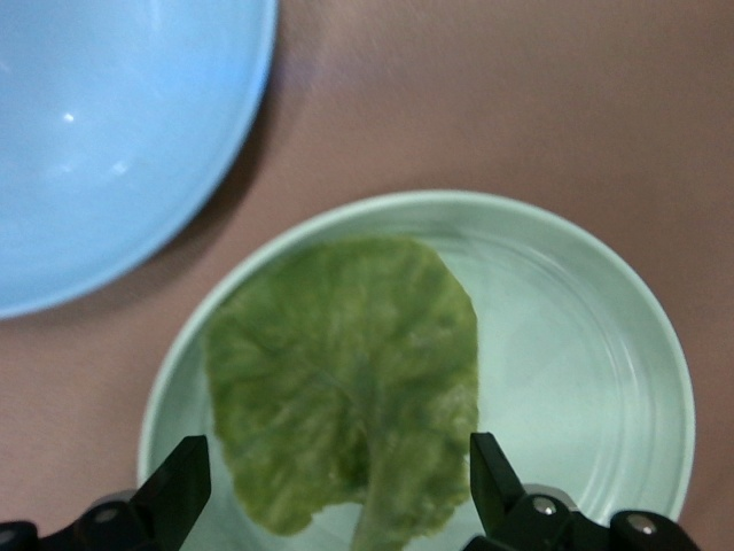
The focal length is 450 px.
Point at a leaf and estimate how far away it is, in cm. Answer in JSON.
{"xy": [342, 349], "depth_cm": 15.8}
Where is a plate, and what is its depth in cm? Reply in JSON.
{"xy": [587, 396], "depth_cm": 17.5}
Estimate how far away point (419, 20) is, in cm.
15.4
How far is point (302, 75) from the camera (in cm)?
15.3
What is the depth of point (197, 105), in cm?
14.0
